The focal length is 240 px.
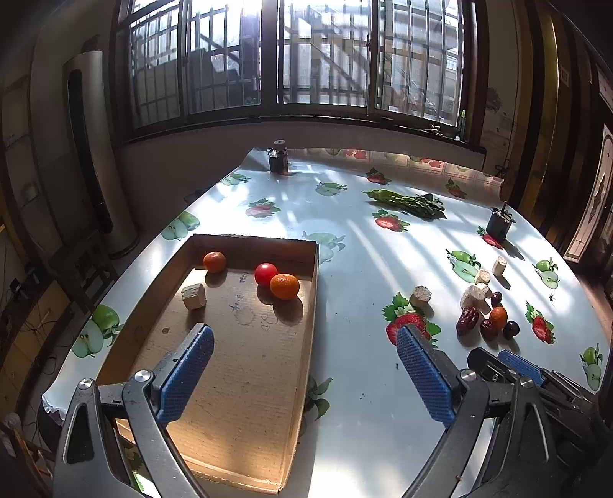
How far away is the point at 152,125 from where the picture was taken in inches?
51.58

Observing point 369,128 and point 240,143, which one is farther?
point 240,143

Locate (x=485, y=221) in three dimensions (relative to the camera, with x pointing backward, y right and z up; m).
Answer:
(-0.484, 0.476, 0.097)

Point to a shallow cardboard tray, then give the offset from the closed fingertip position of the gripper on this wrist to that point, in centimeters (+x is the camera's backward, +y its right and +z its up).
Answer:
(245, 383), offset (-6.9, -5.8, -8.6)

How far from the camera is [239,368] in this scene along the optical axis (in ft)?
0.697

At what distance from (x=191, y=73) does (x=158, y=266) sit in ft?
5.291

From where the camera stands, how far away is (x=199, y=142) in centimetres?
126.4

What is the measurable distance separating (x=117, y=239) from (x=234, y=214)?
1.659 m

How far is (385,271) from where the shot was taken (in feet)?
1.092

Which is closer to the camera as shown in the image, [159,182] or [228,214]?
[228,214]

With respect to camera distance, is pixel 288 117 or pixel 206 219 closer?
pixel 206 219

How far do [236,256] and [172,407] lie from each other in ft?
0.970

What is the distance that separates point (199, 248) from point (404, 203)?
1.415 feet

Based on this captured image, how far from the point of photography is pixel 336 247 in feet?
1.235

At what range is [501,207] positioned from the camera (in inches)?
21.38

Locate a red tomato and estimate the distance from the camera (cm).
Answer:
(265, 273), 29.0 cm

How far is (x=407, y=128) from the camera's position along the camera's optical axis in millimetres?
1083

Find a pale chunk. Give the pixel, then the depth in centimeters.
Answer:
(194, 296), 25.2 centimeters

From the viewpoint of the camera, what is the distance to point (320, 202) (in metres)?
0.508

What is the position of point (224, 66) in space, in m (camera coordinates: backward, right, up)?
(-1.082, -0.528, 1.245)
